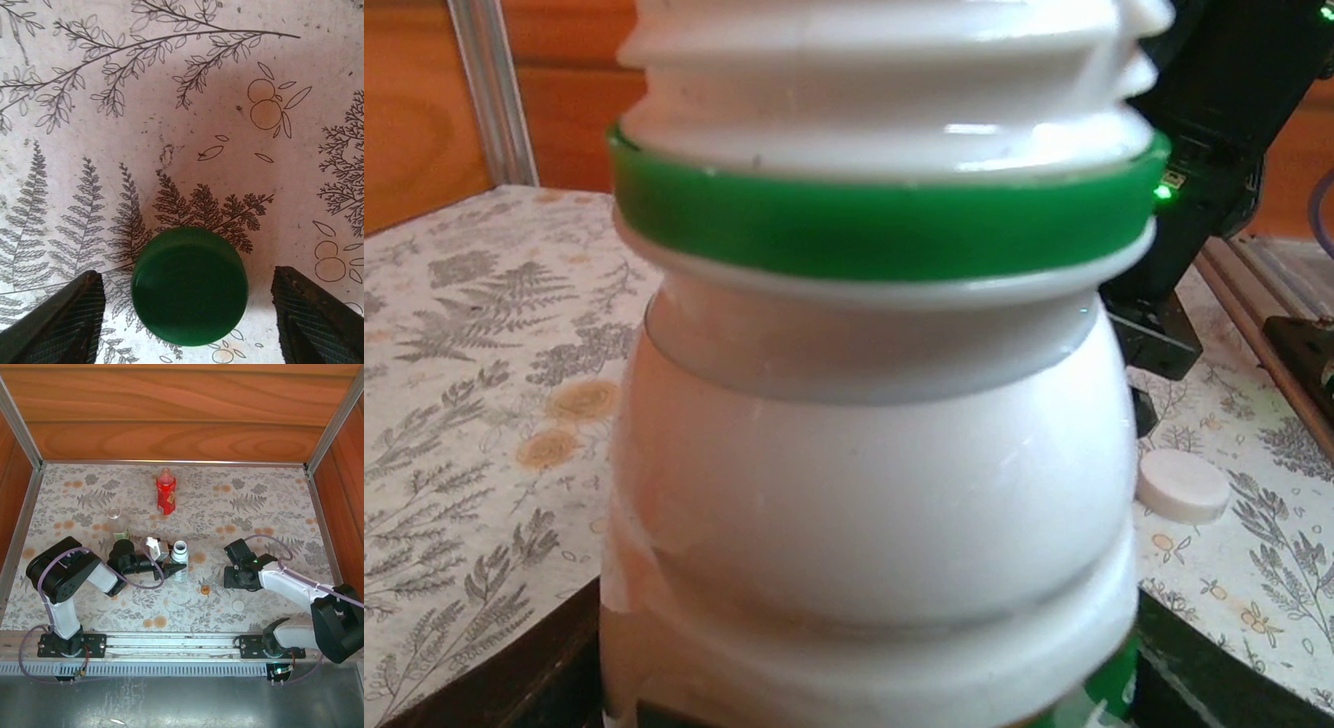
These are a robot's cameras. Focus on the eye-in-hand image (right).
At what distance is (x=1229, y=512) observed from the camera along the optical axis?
0.28 meters

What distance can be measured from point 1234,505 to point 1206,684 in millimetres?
262

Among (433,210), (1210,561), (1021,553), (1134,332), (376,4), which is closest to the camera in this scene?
(1021,553)

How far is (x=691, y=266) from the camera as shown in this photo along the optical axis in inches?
2.37

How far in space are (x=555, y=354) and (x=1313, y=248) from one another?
65.5 centimetres

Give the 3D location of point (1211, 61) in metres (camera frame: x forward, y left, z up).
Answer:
(0.180, -0.107, 0.089)

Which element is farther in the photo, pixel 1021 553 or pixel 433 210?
pixel 433 210

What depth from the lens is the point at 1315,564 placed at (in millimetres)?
255

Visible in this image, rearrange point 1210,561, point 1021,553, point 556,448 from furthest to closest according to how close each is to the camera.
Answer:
point 556,448, point 1210,561, point 1021,553

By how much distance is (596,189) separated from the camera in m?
0.72

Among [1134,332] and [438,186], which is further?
[438,186]

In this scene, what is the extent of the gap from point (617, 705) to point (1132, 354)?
18.2cm

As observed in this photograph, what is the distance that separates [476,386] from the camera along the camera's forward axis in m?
0.35

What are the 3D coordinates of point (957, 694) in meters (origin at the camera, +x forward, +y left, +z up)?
(0.060, -0.010, -0.032)

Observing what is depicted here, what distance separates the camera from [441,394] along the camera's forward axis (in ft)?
1.10

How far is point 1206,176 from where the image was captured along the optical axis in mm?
196

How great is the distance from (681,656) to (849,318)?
0.128ft

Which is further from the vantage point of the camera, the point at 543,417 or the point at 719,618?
the point at 543,417

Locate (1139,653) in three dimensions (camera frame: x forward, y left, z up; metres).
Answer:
(0.071, -0.033, -0.033)

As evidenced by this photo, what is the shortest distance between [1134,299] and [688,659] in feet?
0.66

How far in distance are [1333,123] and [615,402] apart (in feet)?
2.10

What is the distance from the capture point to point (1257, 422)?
34.1 cm

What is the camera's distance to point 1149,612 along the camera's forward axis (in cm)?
7.6
